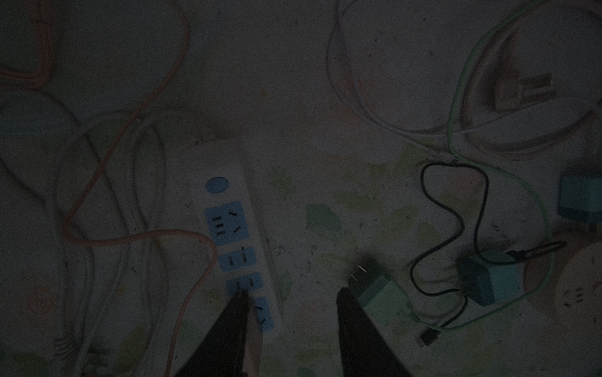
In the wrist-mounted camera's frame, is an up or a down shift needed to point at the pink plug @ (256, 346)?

down

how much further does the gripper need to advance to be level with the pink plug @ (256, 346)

approx. 1.5 in

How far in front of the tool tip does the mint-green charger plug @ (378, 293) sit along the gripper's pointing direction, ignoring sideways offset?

approx. 3.1 in

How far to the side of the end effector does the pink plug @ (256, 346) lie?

1.2 in to the left

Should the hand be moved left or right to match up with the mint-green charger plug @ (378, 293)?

right

